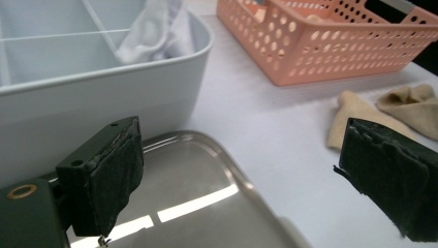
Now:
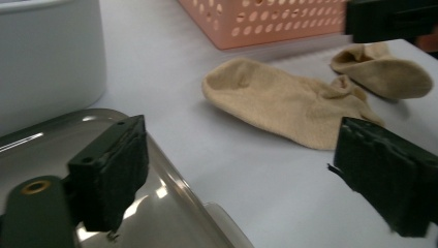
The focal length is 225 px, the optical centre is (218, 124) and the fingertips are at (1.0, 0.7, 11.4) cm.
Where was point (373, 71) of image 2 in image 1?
[420, 113]
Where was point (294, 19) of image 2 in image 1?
[344, 62]
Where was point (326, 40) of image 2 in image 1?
[372, 81]
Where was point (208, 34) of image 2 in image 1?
[266, 72]
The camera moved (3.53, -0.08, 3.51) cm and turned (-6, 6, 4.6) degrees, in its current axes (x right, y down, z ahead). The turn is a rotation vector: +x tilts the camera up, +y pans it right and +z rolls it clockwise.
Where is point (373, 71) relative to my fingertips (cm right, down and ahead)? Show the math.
Same point in image 1: (420, 113)
Lens distortion: small
Without the rotation = (420, 113) rotated by (6, -6, -4.6) degrees = (381, 77)
Parallax in x = 381 − 373 = 8 px, too small to triangulate
Estimated depth ≈ 24.2 cm
Right of the camera = (x − centre x) × depth / focal length = (373 − 218) × 24.2 / 225 = 16.7 cm
Down from the camera = (y − centre y) × depth / focal length = (71 − 124) × 24.2 / 225 = -5.7 cm
From the fingertips = (right, down, depth) − fingertips = (16.7, -5.7, 24.2) − (1.0, 0.7, 11.4) = (15.7, -6.4, 12.8) cm
Between the fingers? no
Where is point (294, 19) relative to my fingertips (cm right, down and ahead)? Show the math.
Same point in image 1: (344, 62)
Lens distortion: small
Without the rotation = (344, 62) rotated by (6, -6, -4.6) degrees = (312, 31)
Parallax in x = 312 − 294 = 18 px
Pixels from centre = 312 − 218 = 94 px
Depth = (focal length × move right − pixels from centre × move ahead) / parallax = (225 × 3.53 − 94 × 3.51) / 18 = (794.25 − 329.94) / 18 = 464.31 / 18 = 25.8 cm
Right of the camera = (x − centre x) × depth / focal length = (294 − 218) × 25.8 / 225 = 8.7 cm
Down from the camera = (y − centre y) × depth / focal length = (19 − 124) × 25.8 / 225 = -12.0 cm
From the fingertips = (right, down, depth) − fingertips = (8.7, -12.0, 25.8) − (1.0, 0.7, 11.4) = (7.7, -12.7, 14.4) cm
Between the fingers? no
